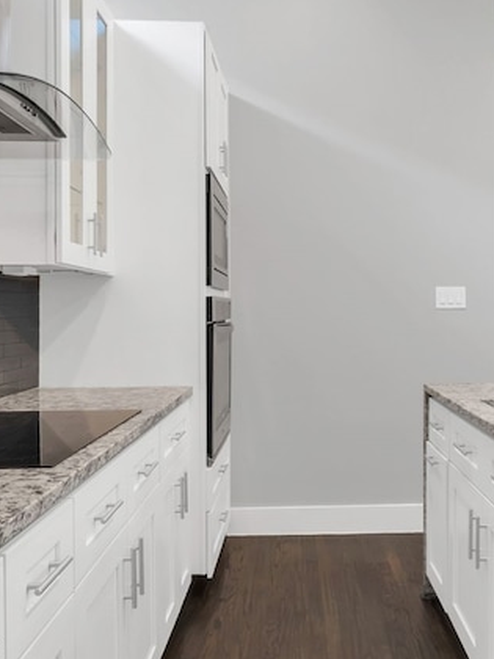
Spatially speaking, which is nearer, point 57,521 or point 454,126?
point 57,521

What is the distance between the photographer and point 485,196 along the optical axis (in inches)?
145

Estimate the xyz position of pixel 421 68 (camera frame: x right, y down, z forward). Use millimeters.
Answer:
(866, -1298, 3659)

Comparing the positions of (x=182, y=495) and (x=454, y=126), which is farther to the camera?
(x=454, y=126)

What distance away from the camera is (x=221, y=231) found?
10.8 feet

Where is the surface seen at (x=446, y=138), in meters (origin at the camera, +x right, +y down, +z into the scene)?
(0.99, -0.95, 3.67)

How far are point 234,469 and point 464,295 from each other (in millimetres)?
1432

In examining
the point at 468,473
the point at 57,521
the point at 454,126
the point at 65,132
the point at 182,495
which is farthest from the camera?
the point at 454,126

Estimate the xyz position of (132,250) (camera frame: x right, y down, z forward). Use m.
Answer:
(-0.43, -0.30, 2.93)

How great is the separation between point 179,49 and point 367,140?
1.17 metres

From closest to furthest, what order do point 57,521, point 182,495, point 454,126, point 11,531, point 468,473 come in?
point 11,531
point 57,521
point 468,473
point 182,495
point 454,126

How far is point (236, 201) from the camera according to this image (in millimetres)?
3757

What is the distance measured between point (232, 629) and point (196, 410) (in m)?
0.78

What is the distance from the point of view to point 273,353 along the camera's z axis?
12.3 feet

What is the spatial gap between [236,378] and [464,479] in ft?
5.66

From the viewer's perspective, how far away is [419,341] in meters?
3.72

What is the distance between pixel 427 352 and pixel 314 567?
1184 millimetres

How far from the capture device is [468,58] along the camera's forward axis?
3.65 m

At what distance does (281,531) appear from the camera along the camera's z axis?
3724mm

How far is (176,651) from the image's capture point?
8.23ft

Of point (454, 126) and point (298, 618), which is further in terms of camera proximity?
point (454, 126)

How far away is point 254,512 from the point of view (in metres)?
3.74

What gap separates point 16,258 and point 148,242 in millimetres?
760
